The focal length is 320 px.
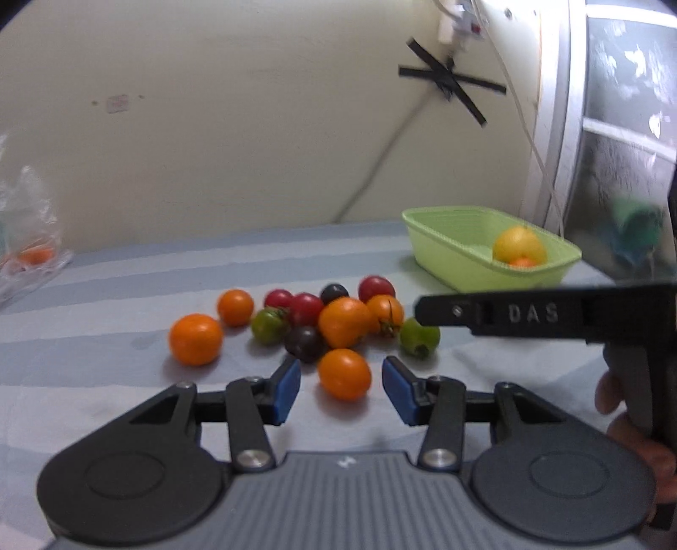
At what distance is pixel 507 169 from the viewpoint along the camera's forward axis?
0.541 meters

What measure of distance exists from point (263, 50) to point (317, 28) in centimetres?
8.2

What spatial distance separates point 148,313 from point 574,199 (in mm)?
736

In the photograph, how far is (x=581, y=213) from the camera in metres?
0.503

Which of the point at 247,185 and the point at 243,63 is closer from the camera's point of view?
the point at 243,63

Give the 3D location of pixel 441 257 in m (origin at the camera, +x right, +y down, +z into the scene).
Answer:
(0.093, -0.032, 0.295)

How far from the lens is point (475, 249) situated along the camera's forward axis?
1.297 ft

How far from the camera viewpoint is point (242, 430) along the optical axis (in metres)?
0.069

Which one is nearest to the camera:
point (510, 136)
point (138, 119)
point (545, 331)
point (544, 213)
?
point (545, 331)

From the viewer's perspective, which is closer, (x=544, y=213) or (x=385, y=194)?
(x=385, y=194)

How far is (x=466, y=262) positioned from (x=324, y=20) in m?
0.381

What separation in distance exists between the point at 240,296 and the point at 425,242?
18.5cm

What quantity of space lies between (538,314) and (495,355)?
12.0cm

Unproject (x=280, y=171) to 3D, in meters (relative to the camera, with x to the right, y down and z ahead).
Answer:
(-0.092, -0.170, 0.421)

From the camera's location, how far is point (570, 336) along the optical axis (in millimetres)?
98

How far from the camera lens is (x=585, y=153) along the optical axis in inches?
17.76

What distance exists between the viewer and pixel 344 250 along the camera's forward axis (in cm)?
37.9

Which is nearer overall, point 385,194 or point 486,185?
point 385,194

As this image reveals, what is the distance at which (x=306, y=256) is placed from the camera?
14.04 inches

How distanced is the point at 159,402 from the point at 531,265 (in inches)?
12.16

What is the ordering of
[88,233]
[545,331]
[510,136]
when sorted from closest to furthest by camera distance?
[545,331], [88,233], [510,136]

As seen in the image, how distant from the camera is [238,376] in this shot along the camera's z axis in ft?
0.628

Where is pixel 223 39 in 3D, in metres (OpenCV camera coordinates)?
(-0.160, -0.332, 0.294)
